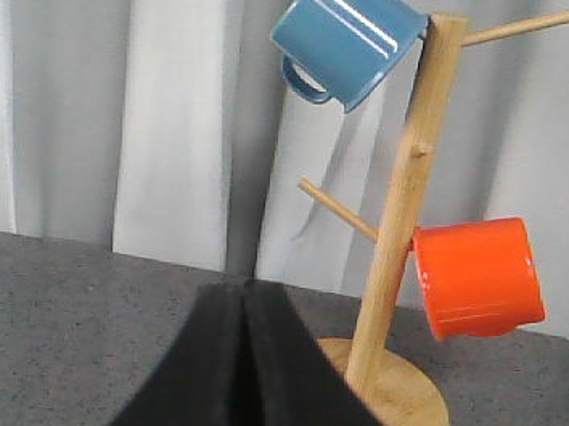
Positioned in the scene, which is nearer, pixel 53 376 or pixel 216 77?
pixel 53 376

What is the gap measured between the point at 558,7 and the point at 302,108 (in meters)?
0.203

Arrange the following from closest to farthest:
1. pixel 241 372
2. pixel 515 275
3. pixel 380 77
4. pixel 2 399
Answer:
pixel 241 372
pixel 380 77
pixel 515 275
pixel 2 399

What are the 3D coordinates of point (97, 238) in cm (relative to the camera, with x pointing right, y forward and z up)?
(-17.7, 74.3, -2.4)

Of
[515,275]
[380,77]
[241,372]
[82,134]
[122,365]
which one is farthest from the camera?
[82,134]

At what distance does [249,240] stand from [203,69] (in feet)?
0.592

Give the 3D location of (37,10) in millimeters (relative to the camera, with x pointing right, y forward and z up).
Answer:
(-199, 619, 163)

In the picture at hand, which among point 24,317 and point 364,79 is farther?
point 24,317

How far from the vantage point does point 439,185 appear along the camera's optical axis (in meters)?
0.688

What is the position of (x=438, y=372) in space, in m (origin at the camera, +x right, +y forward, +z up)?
(0.119, 0.640, -0.123)

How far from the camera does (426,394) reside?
596 millimetres

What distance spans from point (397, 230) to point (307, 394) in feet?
1.425

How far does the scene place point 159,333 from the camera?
62.7 centimetres

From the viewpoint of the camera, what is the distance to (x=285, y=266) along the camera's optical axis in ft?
2.343

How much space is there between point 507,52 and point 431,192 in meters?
0.134

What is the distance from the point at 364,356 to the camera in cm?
56.5

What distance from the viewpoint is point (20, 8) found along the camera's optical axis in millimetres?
605

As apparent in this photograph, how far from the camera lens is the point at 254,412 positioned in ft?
0.298

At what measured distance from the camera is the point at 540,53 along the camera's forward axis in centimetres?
59.9

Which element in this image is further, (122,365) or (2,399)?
(122,365)

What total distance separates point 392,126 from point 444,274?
0.555 feet

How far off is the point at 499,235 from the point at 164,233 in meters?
0.316

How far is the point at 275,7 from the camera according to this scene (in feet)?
2.063
